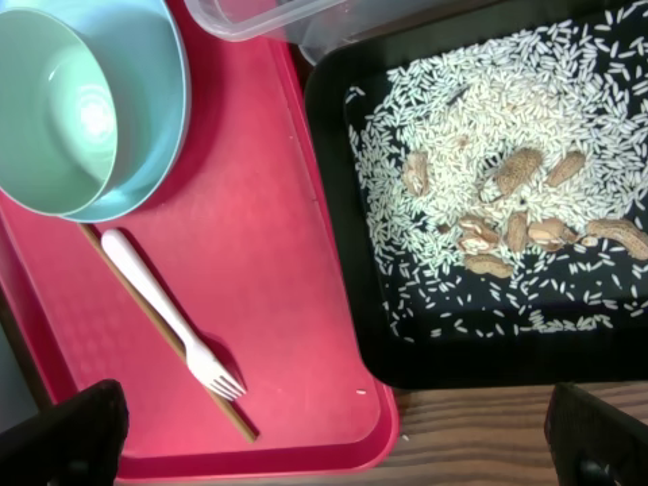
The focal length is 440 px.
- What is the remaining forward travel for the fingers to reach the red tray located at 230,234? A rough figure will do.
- around 8 in
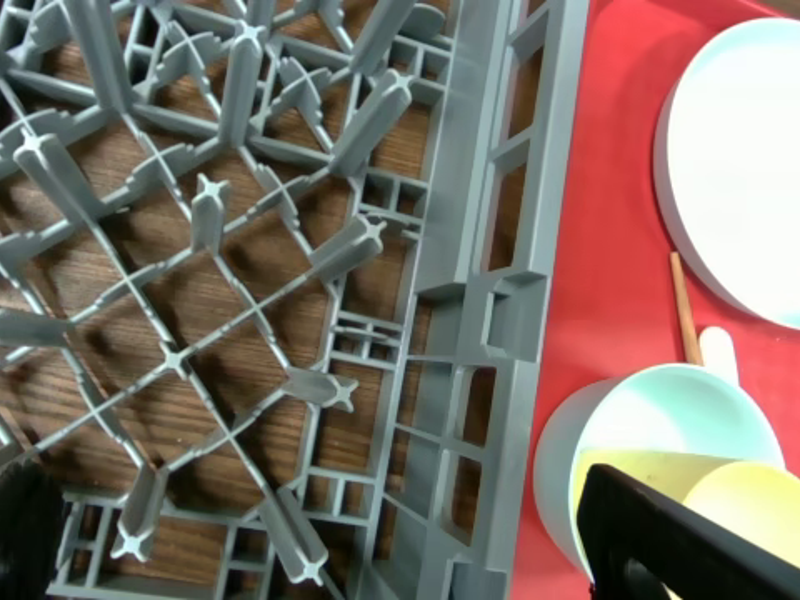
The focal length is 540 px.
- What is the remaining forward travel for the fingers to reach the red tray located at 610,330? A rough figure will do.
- around 7 in
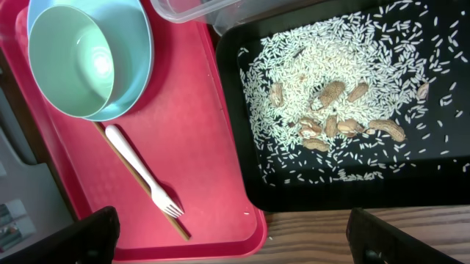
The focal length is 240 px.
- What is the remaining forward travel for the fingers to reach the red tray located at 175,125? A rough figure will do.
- around 8 in
